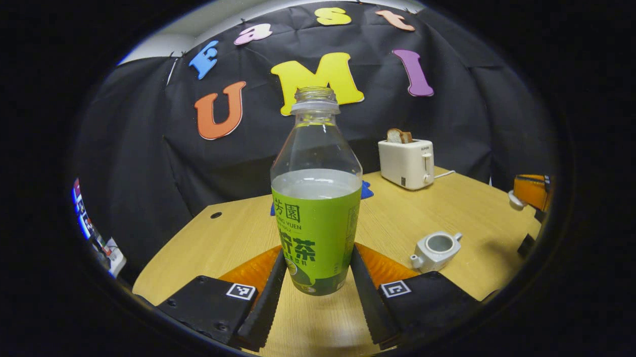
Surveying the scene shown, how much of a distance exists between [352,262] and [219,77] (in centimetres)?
91.6

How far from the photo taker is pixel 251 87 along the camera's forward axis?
21.03 inches

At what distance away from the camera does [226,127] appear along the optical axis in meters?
0.566

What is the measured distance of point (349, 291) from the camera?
0.174m

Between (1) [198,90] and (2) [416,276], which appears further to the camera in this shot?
(1) [198,90]

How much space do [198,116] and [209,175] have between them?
0.331m

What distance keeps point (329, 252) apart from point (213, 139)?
71.2 cm

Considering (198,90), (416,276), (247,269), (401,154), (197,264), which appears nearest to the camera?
(416,276)

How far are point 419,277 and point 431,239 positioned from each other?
147 mm

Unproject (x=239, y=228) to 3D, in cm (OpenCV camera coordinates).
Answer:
(-22.5, 16.4, 39.9)

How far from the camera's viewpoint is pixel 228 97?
0.539m

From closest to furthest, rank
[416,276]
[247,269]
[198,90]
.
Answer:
[416,276]
[247,269]
[198,90]

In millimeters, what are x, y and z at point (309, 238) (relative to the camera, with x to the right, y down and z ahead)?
(-5, 42, 91)

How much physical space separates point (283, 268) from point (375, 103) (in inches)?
25.72

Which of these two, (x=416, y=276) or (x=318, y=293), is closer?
(x=416, y=276)

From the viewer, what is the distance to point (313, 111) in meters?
0.091

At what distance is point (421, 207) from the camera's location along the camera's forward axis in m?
0.334

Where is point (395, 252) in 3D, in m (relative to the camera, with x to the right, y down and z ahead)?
(0.135, 0.147, 0.226)

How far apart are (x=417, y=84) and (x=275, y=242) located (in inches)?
32.66

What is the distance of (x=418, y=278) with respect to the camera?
0.062 m

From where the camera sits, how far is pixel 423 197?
1.224ft

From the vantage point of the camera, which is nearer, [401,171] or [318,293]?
[318,293]

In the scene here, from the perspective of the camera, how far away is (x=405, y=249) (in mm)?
225
